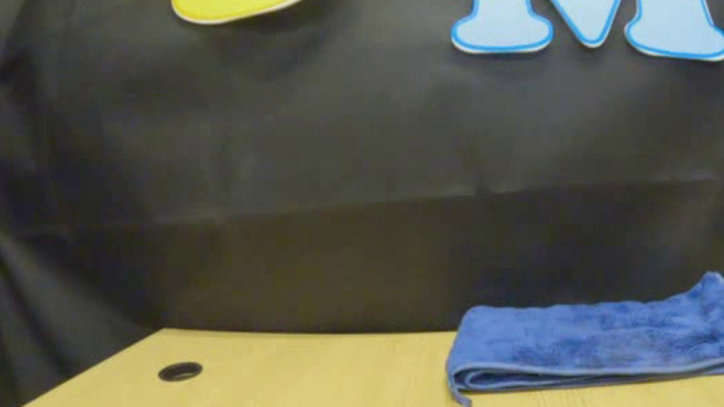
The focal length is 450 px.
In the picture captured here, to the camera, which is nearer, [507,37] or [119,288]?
[507,37]

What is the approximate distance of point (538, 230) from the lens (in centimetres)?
49.1

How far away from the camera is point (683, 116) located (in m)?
0.437

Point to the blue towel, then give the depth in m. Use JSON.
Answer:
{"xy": [611, 338], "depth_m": 0.367}

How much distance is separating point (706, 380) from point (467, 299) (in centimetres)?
30.9

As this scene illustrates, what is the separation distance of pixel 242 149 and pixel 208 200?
0.290 feet

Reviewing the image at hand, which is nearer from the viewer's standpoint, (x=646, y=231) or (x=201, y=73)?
(x=646, y=231)

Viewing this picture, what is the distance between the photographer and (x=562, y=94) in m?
0.470

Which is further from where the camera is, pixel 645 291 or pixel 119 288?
pixel 119 288

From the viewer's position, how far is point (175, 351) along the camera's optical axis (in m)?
0.555

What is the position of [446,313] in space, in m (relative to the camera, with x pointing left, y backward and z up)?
(-0.104, -0.535, -0.160)

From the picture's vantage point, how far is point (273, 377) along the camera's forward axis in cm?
45.4

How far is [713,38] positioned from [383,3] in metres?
0.451

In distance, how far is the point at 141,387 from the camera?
0.433 m

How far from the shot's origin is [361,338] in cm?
55.8

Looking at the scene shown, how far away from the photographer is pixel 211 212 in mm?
566

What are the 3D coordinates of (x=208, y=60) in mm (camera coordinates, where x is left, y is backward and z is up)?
(223, -550, 220)

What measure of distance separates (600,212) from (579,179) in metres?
0.054
